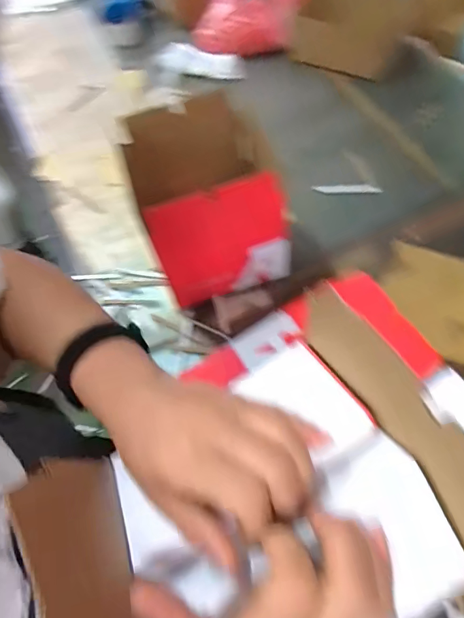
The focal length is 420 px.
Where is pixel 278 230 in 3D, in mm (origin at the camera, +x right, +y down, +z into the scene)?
(63, -105, 565)

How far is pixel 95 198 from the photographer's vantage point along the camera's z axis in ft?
2.62

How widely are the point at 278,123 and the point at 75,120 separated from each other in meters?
0.44

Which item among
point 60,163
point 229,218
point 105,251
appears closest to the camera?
point 229,218

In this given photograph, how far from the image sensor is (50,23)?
3.536 feet

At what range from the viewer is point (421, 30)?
95.3 centimetres

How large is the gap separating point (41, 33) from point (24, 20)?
8.6 centimetres

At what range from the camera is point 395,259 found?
2.056 ft

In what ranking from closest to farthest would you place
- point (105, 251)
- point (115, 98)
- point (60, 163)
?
1. point (105, 251)
2. point (60, 163)
3. point (115, 98)

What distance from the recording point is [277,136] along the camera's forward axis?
2.652ft

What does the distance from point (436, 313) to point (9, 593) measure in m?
0.59

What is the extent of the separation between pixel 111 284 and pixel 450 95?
2.336 feet

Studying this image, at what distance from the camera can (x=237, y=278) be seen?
24.12 inches

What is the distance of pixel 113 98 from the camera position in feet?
2.97

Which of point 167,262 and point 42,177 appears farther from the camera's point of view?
point 42,177

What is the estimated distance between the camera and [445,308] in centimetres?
60.4

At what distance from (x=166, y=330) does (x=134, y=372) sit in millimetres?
348

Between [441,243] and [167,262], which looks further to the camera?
[441,243]

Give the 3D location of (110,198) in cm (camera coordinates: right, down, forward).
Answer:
(-22.7, -20.6, 78.6)

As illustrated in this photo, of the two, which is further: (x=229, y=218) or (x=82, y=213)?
(x=82, y=213)

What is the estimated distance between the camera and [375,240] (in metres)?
0.72

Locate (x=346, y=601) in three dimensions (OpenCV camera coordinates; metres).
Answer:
(0.052, 0.134, 0.192)

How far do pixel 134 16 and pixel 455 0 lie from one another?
2.583 feet
